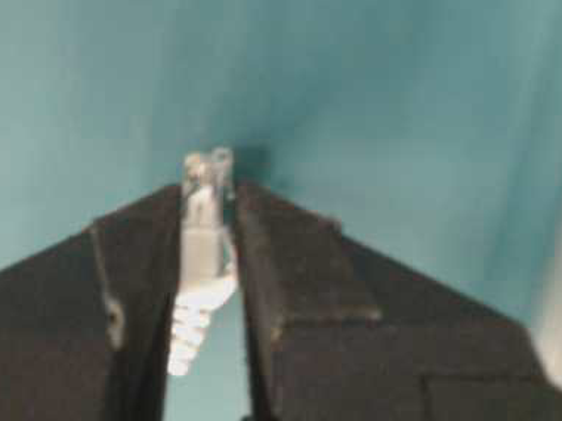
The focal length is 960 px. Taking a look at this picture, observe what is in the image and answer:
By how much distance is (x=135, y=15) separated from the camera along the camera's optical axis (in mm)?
172

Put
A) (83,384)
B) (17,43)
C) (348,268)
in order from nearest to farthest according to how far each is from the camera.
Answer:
1. (83,384)
2. (348,268)
3. (17,43)

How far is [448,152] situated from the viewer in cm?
18.1

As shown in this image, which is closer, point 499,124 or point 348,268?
point 348,268

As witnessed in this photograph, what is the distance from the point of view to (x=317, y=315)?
9.1cm

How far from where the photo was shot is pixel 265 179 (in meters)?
0.18

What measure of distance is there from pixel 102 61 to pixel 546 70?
0.08 metres

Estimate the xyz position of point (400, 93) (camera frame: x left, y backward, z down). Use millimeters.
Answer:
(-22, -178, -22)

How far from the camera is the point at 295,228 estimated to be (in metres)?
0.12

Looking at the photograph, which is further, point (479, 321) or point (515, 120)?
point (515, 120)

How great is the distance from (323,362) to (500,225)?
109mm

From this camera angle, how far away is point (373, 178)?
0.18 m

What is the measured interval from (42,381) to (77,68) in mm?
105

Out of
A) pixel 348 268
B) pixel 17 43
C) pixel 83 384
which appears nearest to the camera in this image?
pixel 83 384

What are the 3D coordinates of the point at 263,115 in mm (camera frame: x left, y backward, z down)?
(3, -177, -17)

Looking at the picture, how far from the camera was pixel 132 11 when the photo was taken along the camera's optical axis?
0.17 metres

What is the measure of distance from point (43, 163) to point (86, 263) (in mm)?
79

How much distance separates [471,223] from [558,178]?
1.8cm

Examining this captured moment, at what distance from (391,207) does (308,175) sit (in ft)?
0.06

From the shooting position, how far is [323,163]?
18.0 cm

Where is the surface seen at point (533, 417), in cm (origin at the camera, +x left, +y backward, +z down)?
(-2.0, -7.7, 1.6)

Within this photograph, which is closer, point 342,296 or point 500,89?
point 342,296

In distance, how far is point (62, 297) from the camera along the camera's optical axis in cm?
9.3
